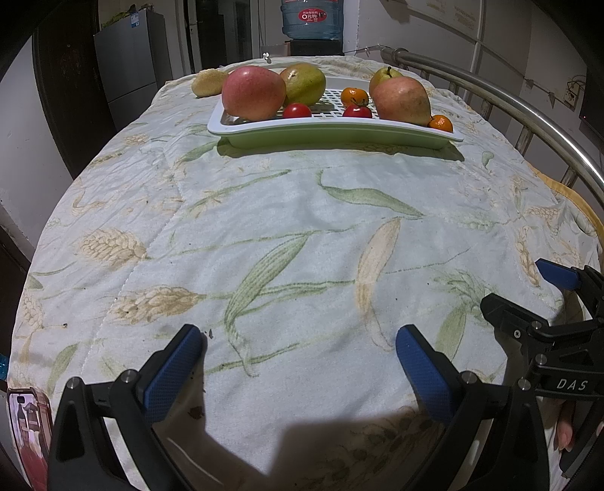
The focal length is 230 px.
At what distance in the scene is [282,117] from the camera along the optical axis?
0.221 metres

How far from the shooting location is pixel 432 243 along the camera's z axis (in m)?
0.143

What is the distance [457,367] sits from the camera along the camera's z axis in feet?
0.299

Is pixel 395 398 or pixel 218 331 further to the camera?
pixel 218 331

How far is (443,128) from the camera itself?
218 millimetres

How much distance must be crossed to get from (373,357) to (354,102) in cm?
31.3

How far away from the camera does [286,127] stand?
0.188m

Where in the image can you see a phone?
[30,422]

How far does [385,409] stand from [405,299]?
0.060 m

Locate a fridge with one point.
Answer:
(130, 60)

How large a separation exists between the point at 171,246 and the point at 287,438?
0.131m

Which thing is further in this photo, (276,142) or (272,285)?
(276,142)

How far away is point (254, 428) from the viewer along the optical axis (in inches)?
3.14

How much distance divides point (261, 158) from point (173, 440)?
0.221m

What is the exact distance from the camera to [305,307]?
0.379 feet

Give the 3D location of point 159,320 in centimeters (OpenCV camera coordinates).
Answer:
(-7.6, 3.4, 10.8)

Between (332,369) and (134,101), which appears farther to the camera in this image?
(134,101)

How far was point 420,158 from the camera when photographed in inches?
8.58

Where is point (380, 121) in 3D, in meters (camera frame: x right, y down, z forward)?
(0.083, -0.140, 0.195)
